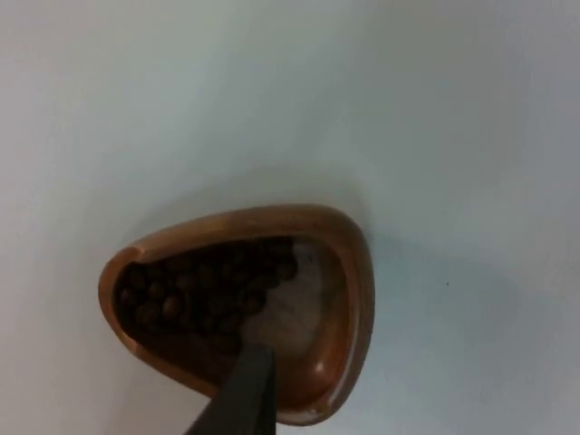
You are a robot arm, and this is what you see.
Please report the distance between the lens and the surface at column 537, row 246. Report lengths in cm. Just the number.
19.2
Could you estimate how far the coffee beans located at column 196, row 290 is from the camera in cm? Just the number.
19.3
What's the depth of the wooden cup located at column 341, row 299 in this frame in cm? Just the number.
19.3
